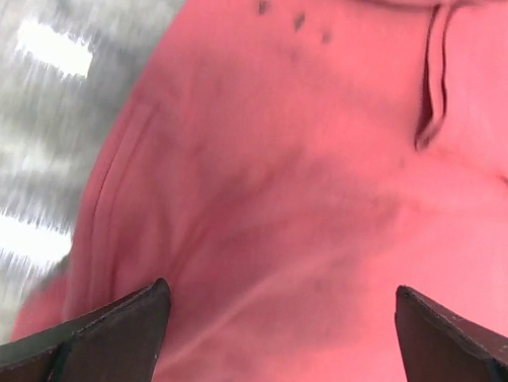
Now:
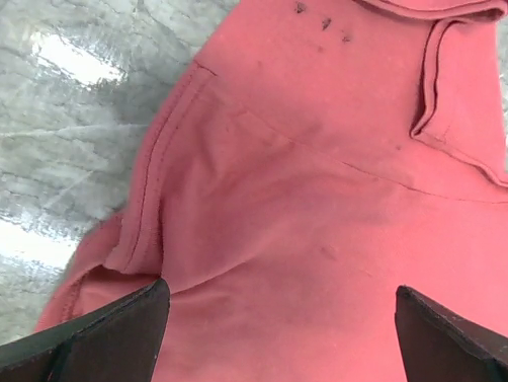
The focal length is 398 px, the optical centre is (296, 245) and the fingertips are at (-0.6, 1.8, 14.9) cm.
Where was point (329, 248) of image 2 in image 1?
[326, 289]
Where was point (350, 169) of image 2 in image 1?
[344, 197]
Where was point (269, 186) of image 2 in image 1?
[246, 229]
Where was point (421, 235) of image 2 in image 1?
[434, 261]
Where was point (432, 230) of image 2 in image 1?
[446, 254]
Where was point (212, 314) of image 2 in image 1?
[189, 376]
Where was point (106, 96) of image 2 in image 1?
[34, 124]
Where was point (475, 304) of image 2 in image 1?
[497, 323]
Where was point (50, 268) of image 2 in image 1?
out of view
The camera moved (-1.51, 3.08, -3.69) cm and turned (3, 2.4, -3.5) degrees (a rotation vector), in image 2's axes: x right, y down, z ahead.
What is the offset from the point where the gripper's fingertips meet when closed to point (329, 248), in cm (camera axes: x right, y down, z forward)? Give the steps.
In image 1: (326, 289)
Lens distortion: small
With the camera's turn undone = (326, 289) rotated by (-3, -2.4, 3.5) degrees = (306, 311)
Disparity in y = 311 - 248 = 63 px
Pixels from centre = 311 - 245 = 66 px
Depth = (focal length * move down - pixels from centre * move ahead) / disparity = (398 * 3.08 - 66 * (-3.69)) / 63 = (1225.84 - (-243.54)) / 63 = 1469.38 / 63 = 23.3 cm
Right of the camera = (x - centre x) * depth / focal length = (329 - 296) * 23.3 / 398 = 1.9 cm
Down from the camera = (y - centre y) * depth / focal length = (248 - 245) * 23.3 / 398 = 0.2 cm
From the fingertips = (right, down, depth) - fingertips = (1.9, 0.2, 23.3) - (-0.6, 1.8, 14.9) = (2.5, -1.6, 8.4) cm
Would the fingertips close on that exact spot? no
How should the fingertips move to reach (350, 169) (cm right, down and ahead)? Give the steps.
In image 1: (344, 197)
Lens distortion: small
With the camera's turn undone = (344, 197) rotated by (-3, -2.4, 3.5) degrees = (329, 221)
Disparity in y = 221 - 169 = 52 px
Pixels from centre = 221 - 245 = -24 px
Depth = (focal length * move down - pixels from centre * move ahead) / disparity = (398 * 3.08 - (-24) * (-3.69)) / 52 = (1225.84 - 88.56) / 52 = 1137.28 / 52 = 21.9 cm
Right of the camera = (x - centre x) * depth / focal length = (350 - 296) * 21.9 / 398 = 3.0 cm
Down from the camera = (y - centre y) * depth / focal length = (169 - 245) * 21.9 / 398 = -4.2 cm
From the fingertips = (right, down, depth) - fingertips = (3.0, -4.2, 21.9) - (-0.6, 1.8, 14.9) = (3.6, -6.0, 7.0) cm
Would the fingertips close on that exact spot? no
